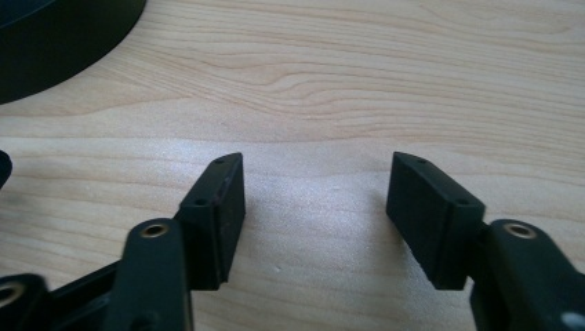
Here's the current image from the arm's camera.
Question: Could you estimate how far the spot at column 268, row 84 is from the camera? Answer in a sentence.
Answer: Looking through the camera, the spot at column 268, row 84 is about 5.5 inches away.

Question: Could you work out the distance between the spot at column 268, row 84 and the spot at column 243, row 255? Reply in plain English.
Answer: Straight-line distance, the spot at column 268, row 84 to the spot at column 243, row 255: 3.1 inches.

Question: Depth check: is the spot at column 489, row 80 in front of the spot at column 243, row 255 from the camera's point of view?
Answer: nope

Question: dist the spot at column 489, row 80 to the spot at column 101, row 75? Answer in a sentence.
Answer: A string stretched from the spot at column 489, row 80 to the spot at column 101, row 75 would measure 7.3 inches.

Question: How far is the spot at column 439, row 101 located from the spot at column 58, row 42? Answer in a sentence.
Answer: The spot at column 439, row 101 and the spot at column 58, row 42 sit about 6.7 inches from each other.

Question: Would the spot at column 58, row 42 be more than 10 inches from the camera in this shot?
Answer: nope

